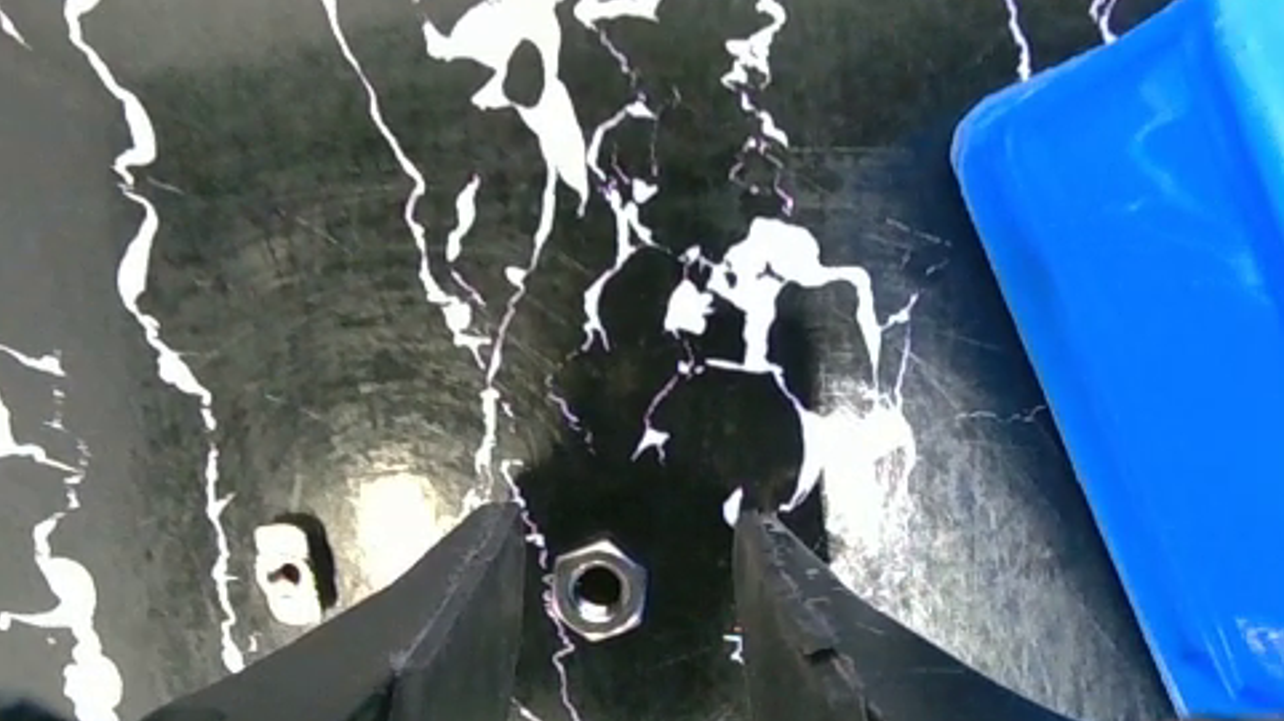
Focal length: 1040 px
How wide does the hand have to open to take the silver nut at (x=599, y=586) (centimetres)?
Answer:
1.5 cm wide.
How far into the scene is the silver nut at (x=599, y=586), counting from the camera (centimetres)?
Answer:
The silver nut at (x=599, y=586) sits about 15.7 cm away.
